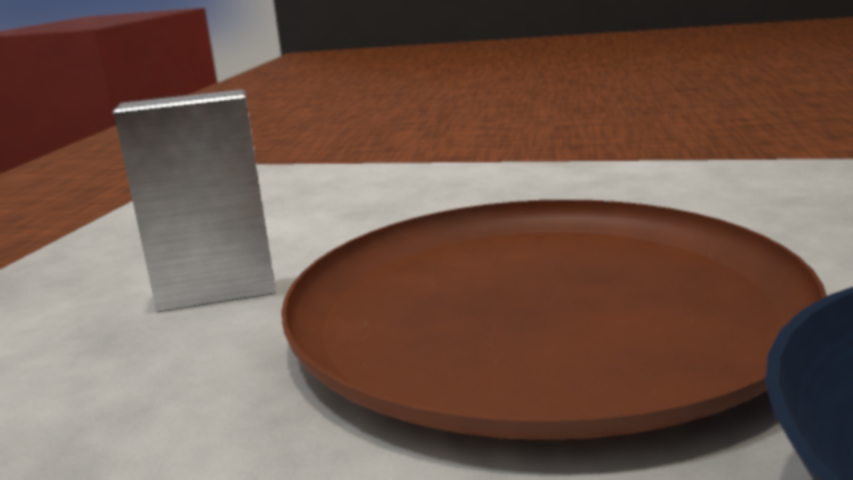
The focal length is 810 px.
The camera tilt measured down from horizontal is 20°.
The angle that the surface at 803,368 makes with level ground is 59°.
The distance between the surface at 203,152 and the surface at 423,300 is 4 in.
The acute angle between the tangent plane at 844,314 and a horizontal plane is 62°.
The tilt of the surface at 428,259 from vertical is 90°.
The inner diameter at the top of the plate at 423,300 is 8 in.
